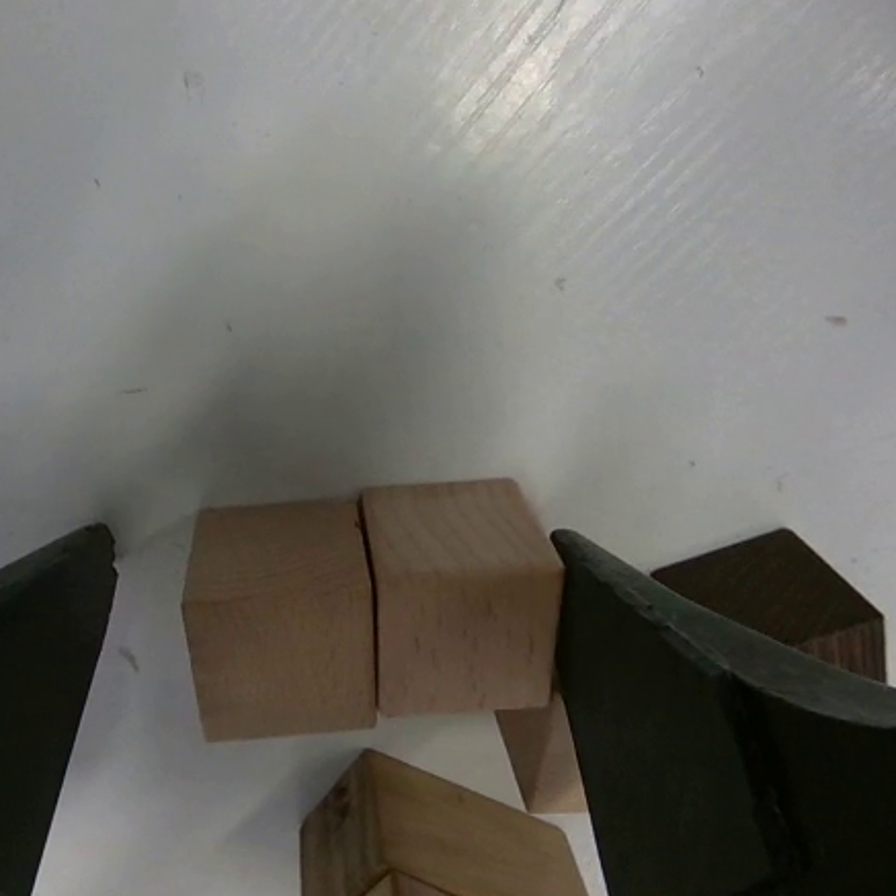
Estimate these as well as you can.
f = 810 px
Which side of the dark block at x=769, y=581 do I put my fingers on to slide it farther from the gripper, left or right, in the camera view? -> left
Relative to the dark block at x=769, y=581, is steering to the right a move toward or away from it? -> toward
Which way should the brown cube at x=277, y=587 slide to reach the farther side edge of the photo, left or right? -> right
